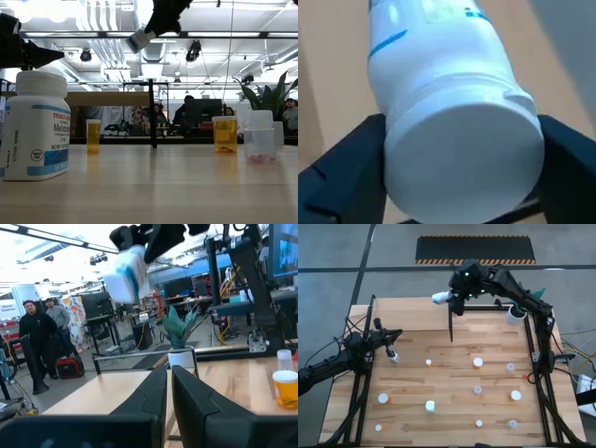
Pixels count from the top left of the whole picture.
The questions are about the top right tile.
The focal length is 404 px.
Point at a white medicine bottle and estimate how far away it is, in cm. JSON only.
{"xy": [441, 96], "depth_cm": 8.7}
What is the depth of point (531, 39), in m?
0.333
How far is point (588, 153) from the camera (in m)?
0.080
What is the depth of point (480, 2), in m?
0.347
